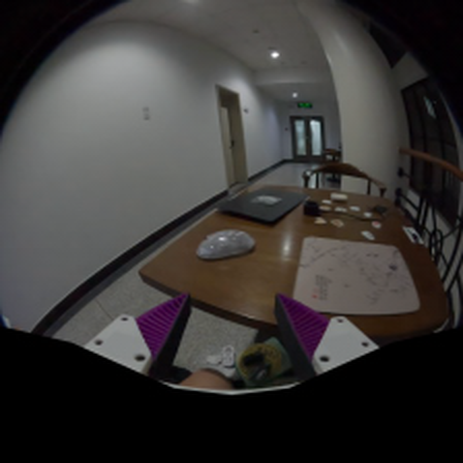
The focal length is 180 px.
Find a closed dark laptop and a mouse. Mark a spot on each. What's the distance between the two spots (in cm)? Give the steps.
Closed dark laptop: at (263, 207), depth: about 54.3 cm
Mouse: at (226, 244), depth: about 36.4 cm
Difference across the image: about 14.6 cm
Depth difference = 54.3 - 36.4 = 17.9 cm
Distance = sqrt(difference across the image^2 + depth difference^2) = sqrt(14.6^2 + 17.9^2) = 23.1 cm
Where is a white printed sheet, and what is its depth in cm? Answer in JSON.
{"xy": [356, 273], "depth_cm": 25.2}
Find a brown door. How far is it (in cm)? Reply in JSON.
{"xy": [234, 137], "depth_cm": 353.4}
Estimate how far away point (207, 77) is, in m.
2.163
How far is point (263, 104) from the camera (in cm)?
421.3
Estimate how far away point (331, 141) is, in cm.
547.3
